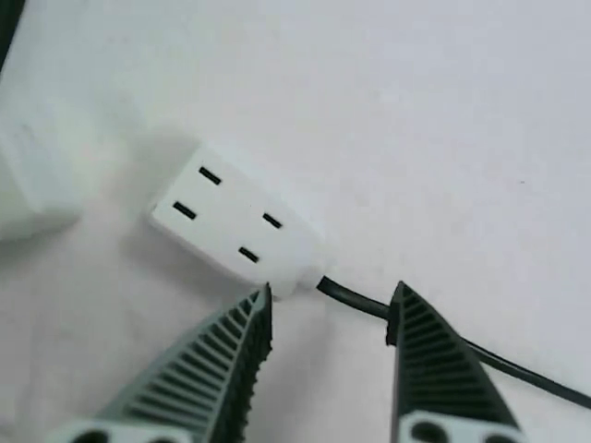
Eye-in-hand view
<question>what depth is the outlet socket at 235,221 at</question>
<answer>Roughly 0.132 m.</answer>
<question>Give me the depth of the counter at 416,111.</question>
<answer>Roughly 0.160 m.</answer>
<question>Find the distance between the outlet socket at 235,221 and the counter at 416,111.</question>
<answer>Roughly 0.082 m.</answer>
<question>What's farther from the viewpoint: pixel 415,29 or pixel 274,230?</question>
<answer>Pixel 415,29.</answer>
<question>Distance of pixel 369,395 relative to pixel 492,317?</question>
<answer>Roughly 0.057 m.</answer>
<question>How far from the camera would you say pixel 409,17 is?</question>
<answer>Roughly 0.161 m.</answer>
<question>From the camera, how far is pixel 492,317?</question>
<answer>Roughly 0.164 m.</answer>
